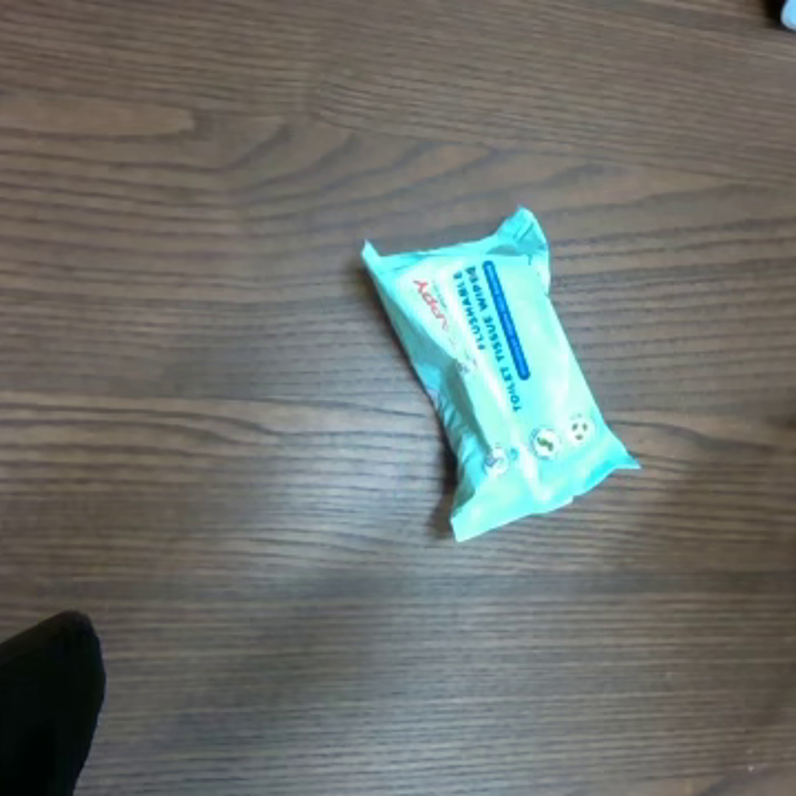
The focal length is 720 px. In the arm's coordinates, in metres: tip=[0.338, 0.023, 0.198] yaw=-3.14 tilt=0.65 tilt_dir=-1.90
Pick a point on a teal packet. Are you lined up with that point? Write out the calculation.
Teal packet: at (538, 449)
Where the gripper would land if lowered straight down: (338, 553)
Error right in the image ≈ 0.075 m
Error up in the image ≈ 0.043 m
Image right, in the arm's axes = (cos(yaw), sin(yaw)) = (cos(-3.14), sin(-3.14)) = (-1.000, -0.002)
Image up, in the arm's axes = (-sin(yaw), cos(yaw)) = (0.002, -1.000)
Move = error right · image right + error up · image up = 0.075 · (-1.000, -0.002) + 0.043 · (0.002, -1.000) = (-0.075, -0.043) m
Target = tip + move = (0.338, 0.023) + (-0.075, -0.043) = (0.263, -0.020) m
Length of the move = √((-0.075)² + (-0.043)²) = 0.086 m
Lined up (within 0.02 m)? 0.086 ≥ 0.02, so no
